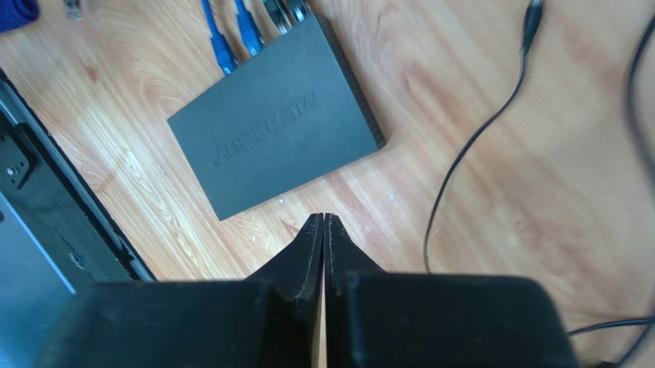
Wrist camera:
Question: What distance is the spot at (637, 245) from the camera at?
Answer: 20cm

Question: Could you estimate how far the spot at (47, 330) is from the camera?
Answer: 52cm

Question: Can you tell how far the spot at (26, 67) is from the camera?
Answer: 37cm

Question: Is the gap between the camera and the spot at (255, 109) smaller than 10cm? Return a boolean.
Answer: False

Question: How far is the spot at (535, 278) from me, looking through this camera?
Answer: 23cm

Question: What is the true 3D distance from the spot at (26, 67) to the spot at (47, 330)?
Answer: 41cm

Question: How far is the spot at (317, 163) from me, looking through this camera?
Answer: 24cm

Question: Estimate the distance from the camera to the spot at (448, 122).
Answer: 22cm

